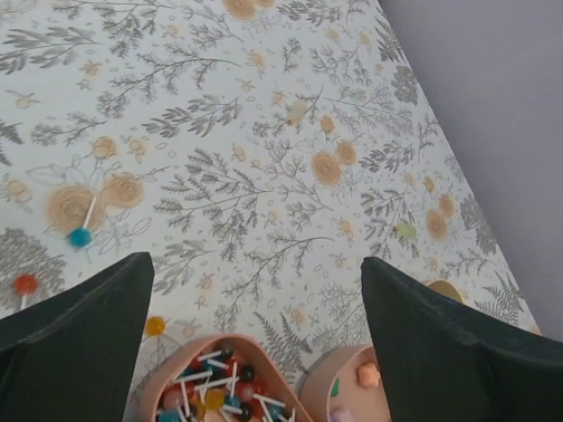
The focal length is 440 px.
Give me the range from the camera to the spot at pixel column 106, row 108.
35.4 cm.
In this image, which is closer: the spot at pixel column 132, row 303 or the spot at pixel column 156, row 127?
The spot at pixel column 132, row 303.
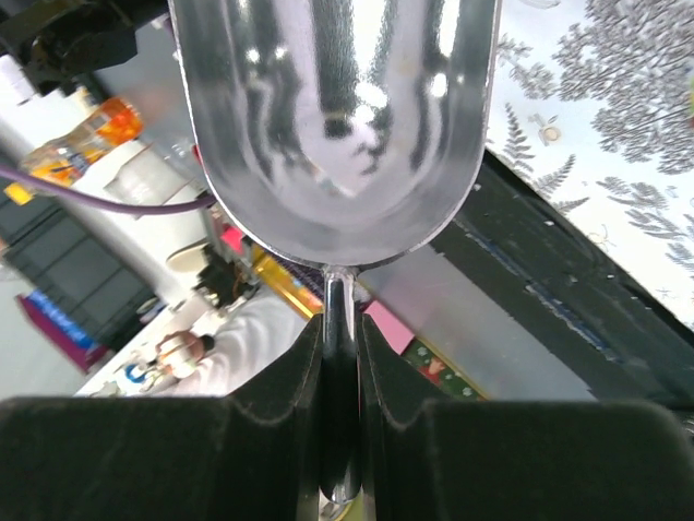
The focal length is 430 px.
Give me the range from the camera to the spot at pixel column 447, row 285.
41.8 cm.
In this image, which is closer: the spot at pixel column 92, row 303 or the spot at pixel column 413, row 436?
The spot at pixel column 413, row 436.
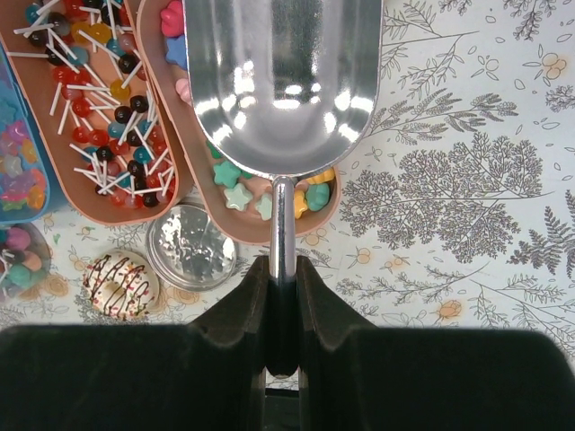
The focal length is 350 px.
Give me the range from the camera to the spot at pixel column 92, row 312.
37.7 cm.
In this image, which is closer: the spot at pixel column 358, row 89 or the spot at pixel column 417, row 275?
The spot at pixel column 358, row 89.
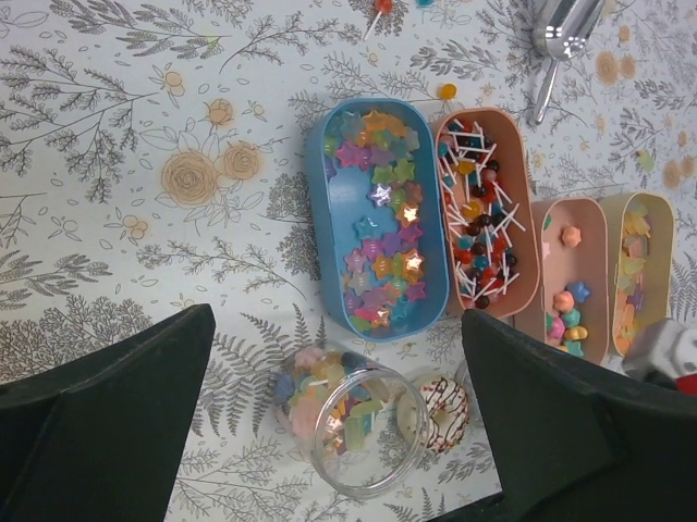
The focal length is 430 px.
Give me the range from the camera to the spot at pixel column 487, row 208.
42.2 cm.
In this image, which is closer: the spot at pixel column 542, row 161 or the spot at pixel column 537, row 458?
The spot at pixel column 537, row 458.
